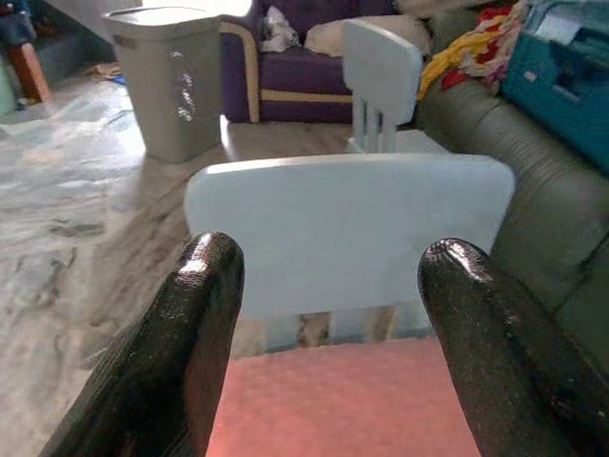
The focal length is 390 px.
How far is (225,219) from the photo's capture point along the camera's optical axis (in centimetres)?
39.6

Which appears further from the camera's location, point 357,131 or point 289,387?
point 357,131

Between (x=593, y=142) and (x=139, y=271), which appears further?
(x=139, y=271)

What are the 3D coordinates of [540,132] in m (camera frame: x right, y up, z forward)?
(0.608, 0.250, 1.008)

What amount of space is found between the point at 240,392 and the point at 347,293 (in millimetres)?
166

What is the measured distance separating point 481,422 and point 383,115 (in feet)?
3.370

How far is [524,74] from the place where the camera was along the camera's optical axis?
1098 mm

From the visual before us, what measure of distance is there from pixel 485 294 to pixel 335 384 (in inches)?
14.61

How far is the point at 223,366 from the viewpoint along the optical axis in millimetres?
83

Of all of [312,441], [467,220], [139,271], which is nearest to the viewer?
[312,441]

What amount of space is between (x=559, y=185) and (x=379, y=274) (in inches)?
25.68

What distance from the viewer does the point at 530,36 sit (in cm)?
108.2

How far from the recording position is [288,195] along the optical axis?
0.400m

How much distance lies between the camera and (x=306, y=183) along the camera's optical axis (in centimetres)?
39.9

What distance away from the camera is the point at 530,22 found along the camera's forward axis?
1.090 metres

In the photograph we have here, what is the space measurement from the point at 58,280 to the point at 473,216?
1178 millimetres

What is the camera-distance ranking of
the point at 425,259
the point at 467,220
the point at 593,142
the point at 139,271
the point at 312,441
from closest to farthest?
the point at 425,259, the point at 312,441, the point at 467,220, the point at 593,142, the point at 139,271

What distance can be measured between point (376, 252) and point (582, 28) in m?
0.878

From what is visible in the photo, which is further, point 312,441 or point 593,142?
point 593,142

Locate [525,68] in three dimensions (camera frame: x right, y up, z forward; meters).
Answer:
(0.619, 0.457, 1.099)

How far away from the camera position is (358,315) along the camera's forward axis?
0.500 meters

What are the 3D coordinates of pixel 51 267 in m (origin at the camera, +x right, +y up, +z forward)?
(-0.791, -0.120, 1.186)

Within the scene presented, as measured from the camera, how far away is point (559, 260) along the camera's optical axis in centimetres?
86.2
